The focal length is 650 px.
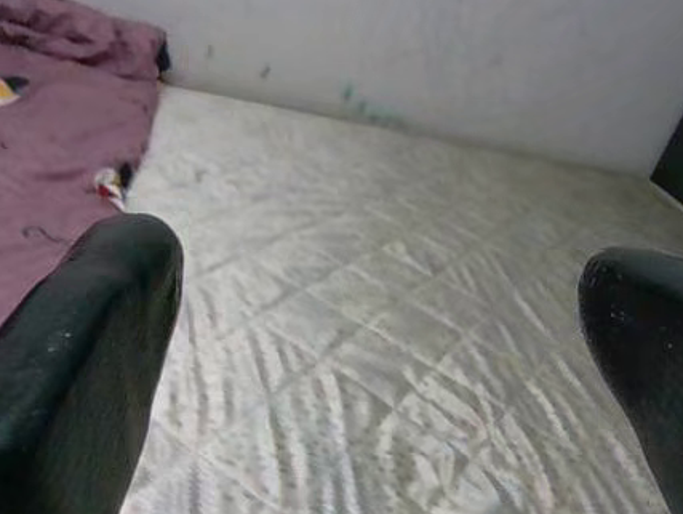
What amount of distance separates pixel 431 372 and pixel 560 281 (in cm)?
39.5

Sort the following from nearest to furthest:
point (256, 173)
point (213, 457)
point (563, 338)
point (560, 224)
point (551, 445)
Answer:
point (213, 457) → point (551, 445) → point (563, 338) → point (256, 173) → point (560, 224)

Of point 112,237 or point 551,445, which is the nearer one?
point 112,237

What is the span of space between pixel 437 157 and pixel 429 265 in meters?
0.47

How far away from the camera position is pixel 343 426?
0.66 m

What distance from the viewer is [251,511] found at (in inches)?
21.61

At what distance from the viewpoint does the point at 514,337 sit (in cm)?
87.6

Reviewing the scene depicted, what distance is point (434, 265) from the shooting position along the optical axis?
0.98 metres

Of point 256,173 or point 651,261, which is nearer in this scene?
point 651,261

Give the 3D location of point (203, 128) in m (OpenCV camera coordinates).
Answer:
(-0.253, -0.235, 1.176)

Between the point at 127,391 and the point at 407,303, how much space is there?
0.80 m

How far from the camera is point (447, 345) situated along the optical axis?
82.0 cm

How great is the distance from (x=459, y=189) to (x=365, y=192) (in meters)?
0.24

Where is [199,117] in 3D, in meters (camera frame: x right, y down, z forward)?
(-0.270, -0.264, 1.214)

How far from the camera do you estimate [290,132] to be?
127.7cm

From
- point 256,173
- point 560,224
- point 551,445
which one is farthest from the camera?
point 560,224

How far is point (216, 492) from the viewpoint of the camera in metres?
0.55

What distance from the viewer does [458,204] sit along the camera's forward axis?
3.961ft

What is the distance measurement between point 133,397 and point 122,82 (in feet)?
3.86

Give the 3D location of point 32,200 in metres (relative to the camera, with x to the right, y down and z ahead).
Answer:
(-0.383, -0.070, 0.799)

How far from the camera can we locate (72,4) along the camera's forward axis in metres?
1.17

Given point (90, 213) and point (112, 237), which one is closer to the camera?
point (112, 237)

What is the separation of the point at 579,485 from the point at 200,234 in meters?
0.55
